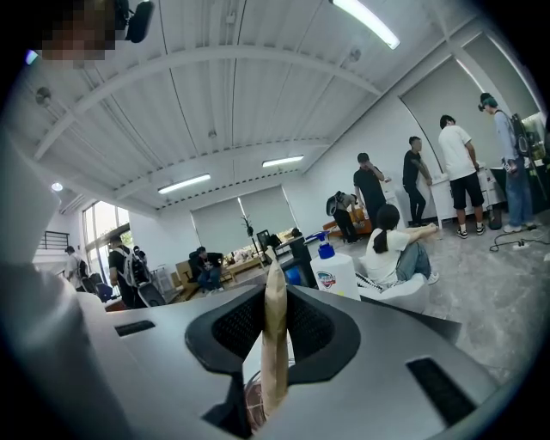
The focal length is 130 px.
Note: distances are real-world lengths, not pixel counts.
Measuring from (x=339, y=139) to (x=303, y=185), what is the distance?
2278 mm

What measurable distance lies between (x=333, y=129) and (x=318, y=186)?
6.877ft

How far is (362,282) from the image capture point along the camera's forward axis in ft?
2.641

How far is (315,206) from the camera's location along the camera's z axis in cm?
510.3

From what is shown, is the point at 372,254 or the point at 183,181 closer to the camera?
the point at 372,254

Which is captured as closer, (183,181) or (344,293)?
(344,293)

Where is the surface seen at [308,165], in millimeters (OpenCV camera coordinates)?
(1262, -2136, 4555)

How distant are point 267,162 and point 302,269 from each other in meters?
3.029

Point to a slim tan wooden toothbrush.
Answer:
[274, 344]

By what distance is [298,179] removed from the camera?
5081 millimetres

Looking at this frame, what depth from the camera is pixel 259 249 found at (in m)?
4.299

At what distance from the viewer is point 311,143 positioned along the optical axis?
3106 millimetres

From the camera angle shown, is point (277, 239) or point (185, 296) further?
point (277, 239)

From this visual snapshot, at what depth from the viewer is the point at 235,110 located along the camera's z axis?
1599 millimetres

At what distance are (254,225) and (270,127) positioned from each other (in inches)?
121.56

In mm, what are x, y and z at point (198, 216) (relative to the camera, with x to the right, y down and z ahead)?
(-2594, -168, 3952)

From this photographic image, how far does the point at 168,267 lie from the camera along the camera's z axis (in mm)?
3266

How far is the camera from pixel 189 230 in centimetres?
377.3
